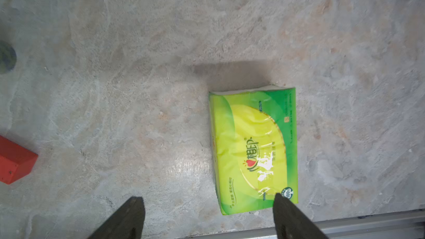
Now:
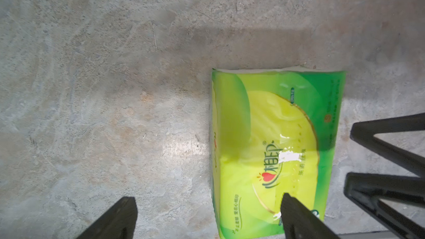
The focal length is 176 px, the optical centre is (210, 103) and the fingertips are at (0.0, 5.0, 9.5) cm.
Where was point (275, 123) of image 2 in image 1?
[251, 125]
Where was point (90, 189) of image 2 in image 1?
[122, 189]
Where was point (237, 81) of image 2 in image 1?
[223, 99]
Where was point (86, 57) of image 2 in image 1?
[121, 91]
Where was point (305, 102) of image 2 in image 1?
[270, 110]
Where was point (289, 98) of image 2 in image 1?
[258, 108]
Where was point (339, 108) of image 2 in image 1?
[294, 112]
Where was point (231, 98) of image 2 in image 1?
[220, 111]
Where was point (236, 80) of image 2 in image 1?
[222, 99]
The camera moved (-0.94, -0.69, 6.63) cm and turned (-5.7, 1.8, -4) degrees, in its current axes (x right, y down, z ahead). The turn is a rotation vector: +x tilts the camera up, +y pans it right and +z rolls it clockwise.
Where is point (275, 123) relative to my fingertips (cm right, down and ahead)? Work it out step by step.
In image 1: (251, 125)
Lens distortion: small
With the camera's turn undone = (251, 125) rotated by (5.7, -1.8, 4) degrees = (244, 110)
Shift in x = 244 − 275 = -31 px
Pixels from centre = 244 − 210 = 34 px
Depth = (focal length × move right − pixels from centre × move ahead) / shift = (176 × (-0.94) − 34 × 6.63) / (-31) = (-165.44 − 225.42) / (-31) = -390.86 / (-31) = 12.6 cm
Right of the camera = (x − centre x) × depth / focal length = (275 − 210) × 12.6 / 176 = 4.7 cm
Down from the camera = (y − centre y) × depth / focal length = (123 − 103) × 12.6 / 176 = 1.4 cm
Offset = (right, down, depth) − fingertips = (4.7, 1.4, 12.6) − (0.0, 5.0, 9.5) = (4.7, -3.6, 3.1) cm
Between the fingers? no
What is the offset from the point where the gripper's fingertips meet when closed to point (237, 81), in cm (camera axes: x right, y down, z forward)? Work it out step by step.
In image 1: (223, 99)
Lens distortion: small
With the camera's turn undone = (223, 99) rotated by (5.7, -1.8, 4) degrees = (218, 82)
Shift in x = 218 − 237 = -19 px
Pixels from centre = 218 − 210 = 8 px
Depth = (focal length × move right − pixels from centre × move ahead) / shift = (176 × (-0.94) − 8 × 6.63) / (-19) = (-165.44 − 53.04) / (-19) = -218.48 / (-19) = 11.5 cm
Right of the camera = (x − centre x) × depth / focal length = (237 − 210) × 11.5 / 176 = 1.8 cm
Down from the camera = (y − centre y) × depth / focal length = (81 − 103) × 11.5 / 176 = -1.4 cm
Offset = (right, down, depth) − fingertips = (1.8, -1.4, 11.5) − (0.0, 5.0, 9.5) = (1.8, -6.4, 2.0) cm
Between the fingers? no
